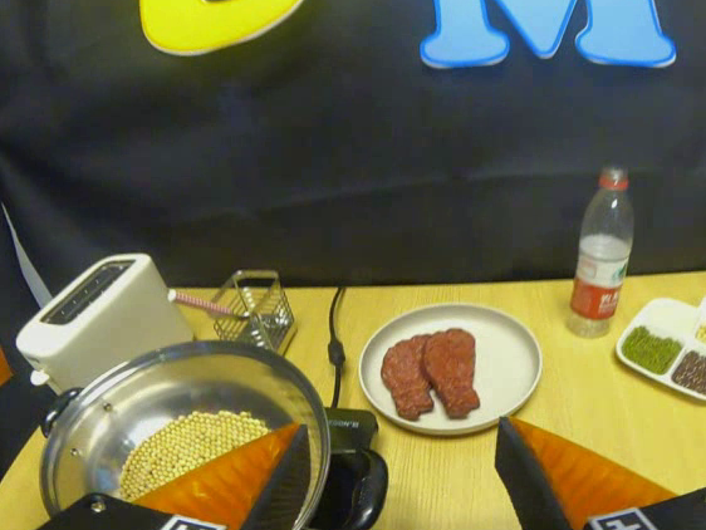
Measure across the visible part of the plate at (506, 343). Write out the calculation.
Actual span: about 21.2 cm
Edges: (359, 378), (541, 360)
Span in pixels = sqrt((541 - 359)^2 + (378 - 360)^2) = 183 px
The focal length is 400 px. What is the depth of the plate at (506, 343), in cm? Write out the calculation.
Distance = focal length * actual span / span in pixels = 400 * 21.2 / 183 = 46.3 cm
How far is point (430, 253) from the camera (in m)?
0.613
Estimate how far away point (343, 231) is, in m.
0.612
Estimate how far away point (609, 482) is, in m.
0.086
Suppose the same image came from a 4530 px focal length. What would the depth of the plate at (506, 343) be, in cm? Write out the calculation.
Distance = focal length * actual span / span in pixels = 4530 * 21.2 / 183 = 524.8 cm
